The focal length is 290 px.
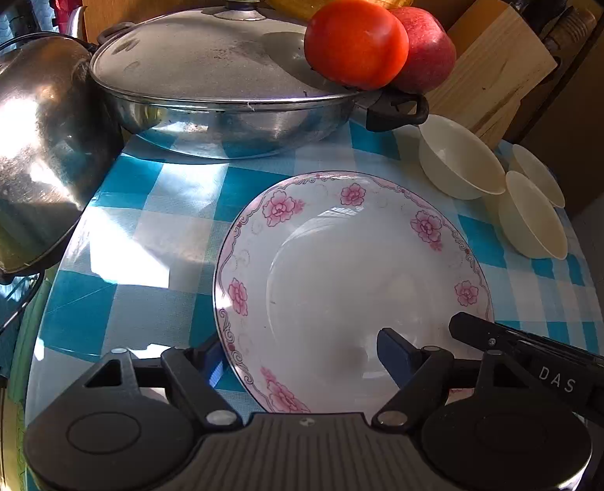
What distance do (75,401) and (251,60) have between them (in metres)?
0.20

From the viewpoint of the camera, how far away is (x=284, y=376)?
0.14 meters

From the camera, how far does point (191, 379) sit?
74 mm

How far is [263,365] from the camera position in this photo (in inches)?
5.51

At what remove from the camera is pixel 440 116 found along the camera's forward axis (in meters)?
0.29

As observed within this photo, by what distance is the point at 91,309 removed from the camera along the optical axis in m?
0.15

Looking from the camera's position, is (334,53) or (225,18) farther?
(225,18)

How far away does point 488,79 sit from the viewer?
10.24 inches

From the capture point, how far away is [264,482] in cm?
3.8

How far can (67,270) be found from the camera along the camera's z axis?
0.519ft

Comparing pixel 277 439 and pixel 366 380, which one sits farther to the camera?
pixel 366 380

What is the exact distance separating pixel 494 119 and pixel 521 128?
0.16 metres

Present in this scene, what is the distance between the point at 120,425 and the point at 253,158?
210mm

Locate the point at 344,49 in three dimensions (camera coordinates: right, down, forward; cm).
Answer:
(2.4, -11.5, 14.1)

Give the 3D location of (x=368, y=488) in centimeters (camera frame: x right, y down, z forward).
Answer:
(1.1, 4.2, 3.6)

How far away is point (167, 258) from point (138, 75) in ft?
0.43

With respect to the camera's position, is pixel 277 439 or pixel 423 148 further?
pixel 423 148

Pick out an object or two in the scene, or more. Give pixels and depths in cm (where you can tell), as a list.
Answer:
- tomato (357, 43): 13.7 cm
- apple (425, 51): 17.5 cm
- plate (351, 290): 17.9 cm
- kettle (35, 149)
- lidded pan (222, 90): 15.3 cm
